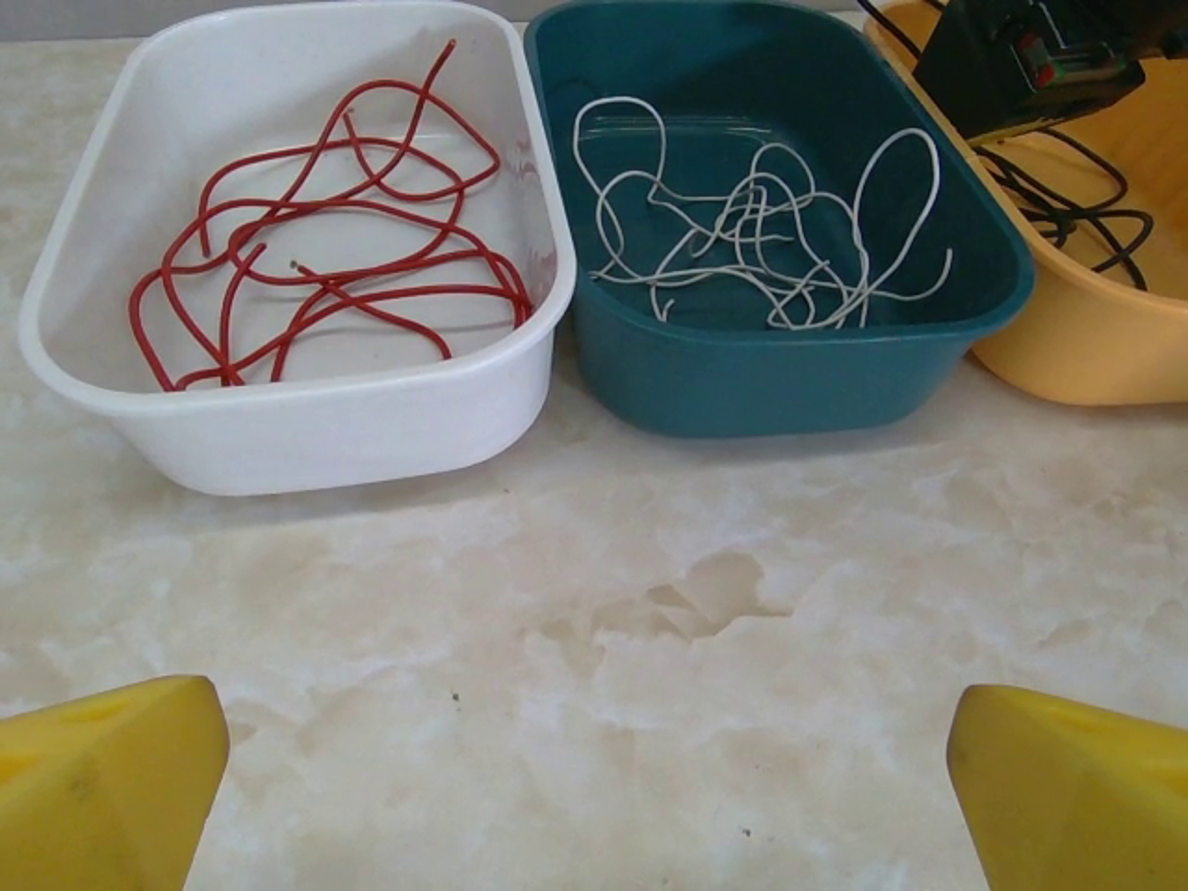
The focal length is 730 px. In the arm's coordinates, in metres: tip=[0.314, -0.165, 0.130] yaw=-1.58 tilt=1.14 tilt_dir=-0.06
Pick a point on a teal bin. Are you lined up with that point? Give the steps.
Teal bin: at (780, 381)
Going straight down, the gripper lands at: (543, 878)
Offset right in the picture ≈ 0.069 m
Offset up in the picture ≈ 0.133 m
Picture right, in the arm's axes = (cos(yaw), sin(yaw)) = (cos(-1.58), sin(-1.58)) = (-0.009, -1.000)
Picture up, in the arm's axes = (-sin(yaw), cos(yaw)) = (1.000, -0.009)
Move = offset right · picture right + offset up · picture up = 0.069 · (-0.009, -1.000) + 0.133 · (1.000, -0.009) = (0.132, -0.070) m
Goal = tip + move = (0.314, -0.165) + (0.132, -0.070) = (0.446, -0.235) m
Distance to move = √(0.132² + (-0.070)²) = 0.149 m
Lined up (within 0.02 m)? 0.149 ≥ 0.02, so no
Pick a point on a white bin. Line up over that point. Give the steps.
White bin: at (316, 418)
Going straight down, the gripper lands at: (543, 878)
Offset right in the picture ≈ -0.069 m
Offset up in the picture ≈ 0.100 m
Picture right, in the arm's axes = (cos(yaw), sin(yaw)) = (cos(-1.58), sin(-1.58)) = (-0.009, -1.000)
Picture up, in the arm's axes = (-sin(yaw), cos(yaw)) = (1.000, -0.009)
Move = offset right · picture right + offset up · picture up = -0.069 · (-0.009, -1.000) + 0.100 · (1.000, -0.009) = (0.101, 0.068) m
Goal = tip + move = (0.314, -0.165) + (0.101, 0.068) = (0.415, -0.097) m
Distance to move = √(0.101² + 0.068²) = 0.122 m
Already lined up (within 0.02 m)? 0.122 ≥ 0.02, so no
